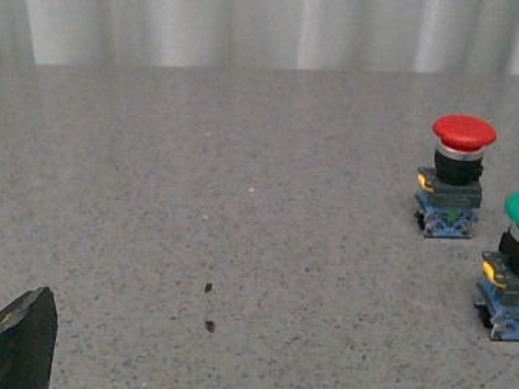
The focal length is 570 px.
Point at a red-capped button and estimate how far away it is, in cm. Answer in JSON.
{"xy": [462, 132], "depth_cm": 35.3}
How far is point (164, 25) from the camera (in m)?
0.67
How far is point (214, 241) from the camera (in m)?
0.38
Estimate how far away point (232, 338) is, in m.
0.30
